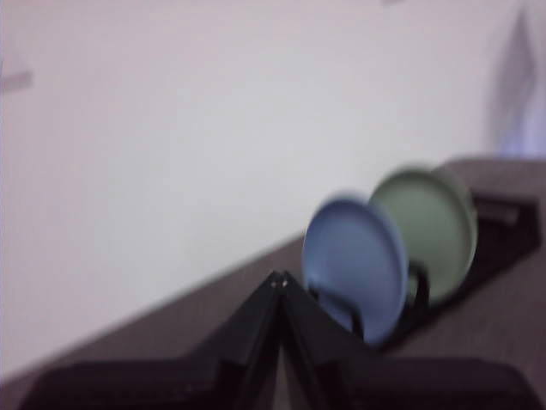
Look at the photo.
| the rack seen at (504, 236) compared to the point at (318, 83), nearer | The rack seen at (504, 236). |
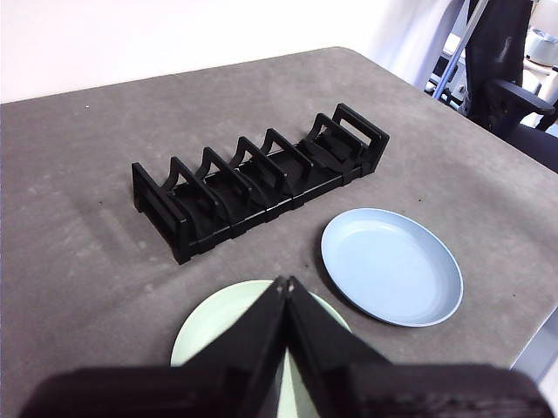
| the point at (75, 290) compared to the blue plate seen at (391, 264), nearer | The point at (75, 290). |
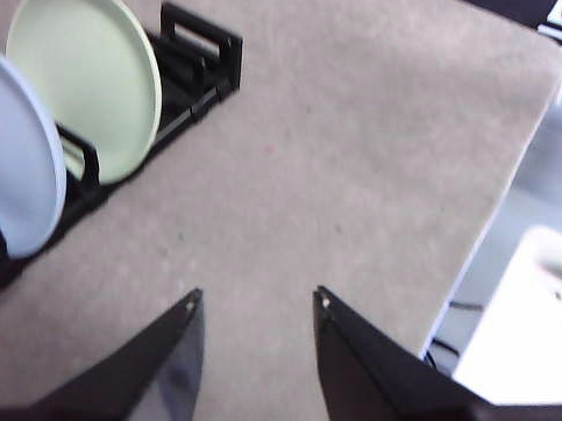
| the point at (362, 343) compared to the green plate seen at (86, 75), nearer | The point at (362, 343). |
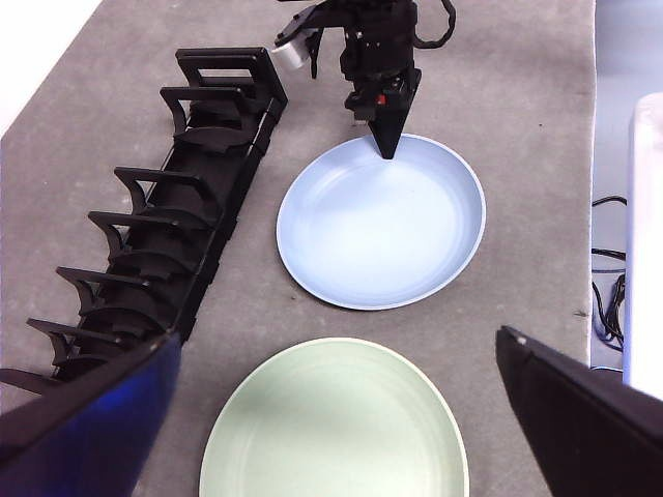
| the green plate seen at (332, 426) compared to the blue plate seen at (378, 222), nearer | The green plate. |
